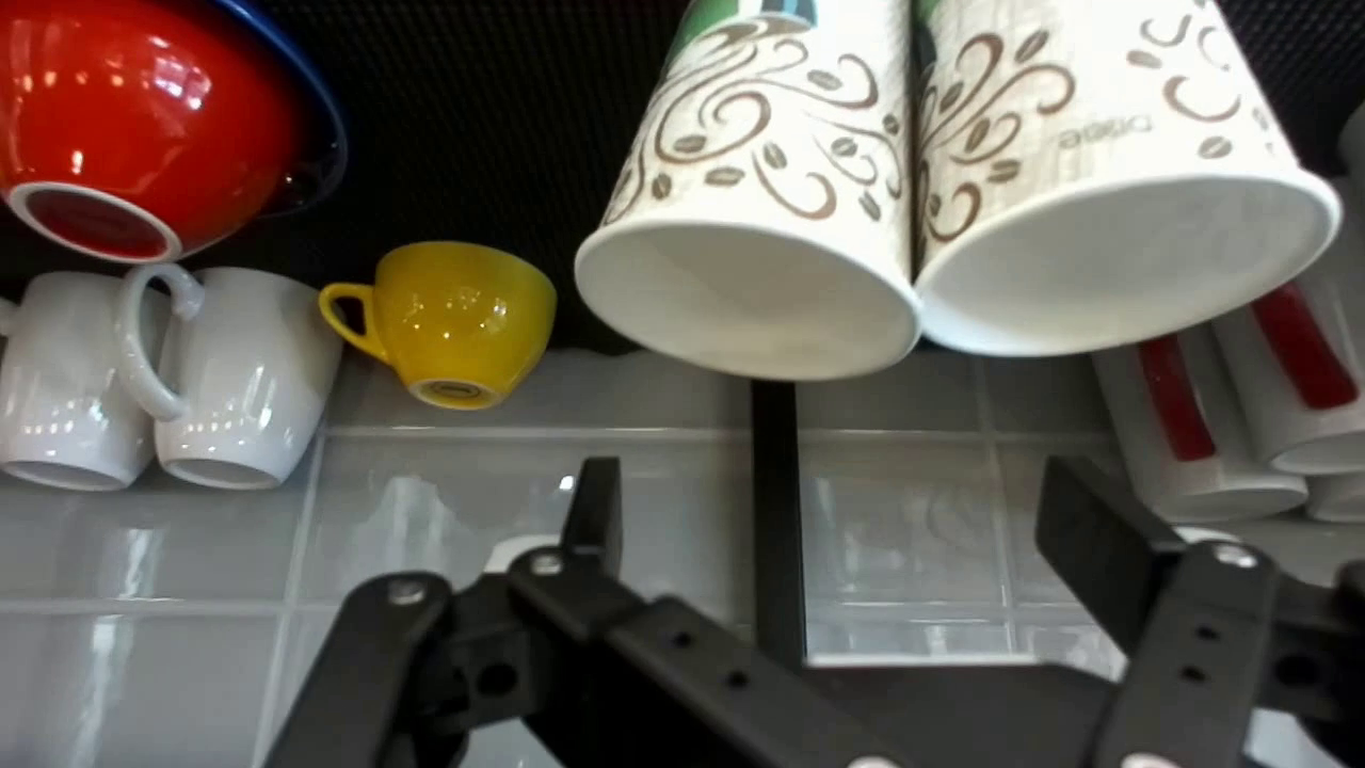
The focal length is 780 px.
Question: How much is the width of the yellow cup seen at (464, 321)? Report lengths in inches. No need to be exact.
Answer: About 4 inches

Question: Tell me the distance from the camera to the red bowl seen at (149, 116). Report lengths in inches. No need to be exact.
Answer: About 9 inches

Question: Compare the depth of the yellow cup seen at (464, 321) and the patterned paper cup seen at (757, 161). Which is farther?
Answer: The yellow cup

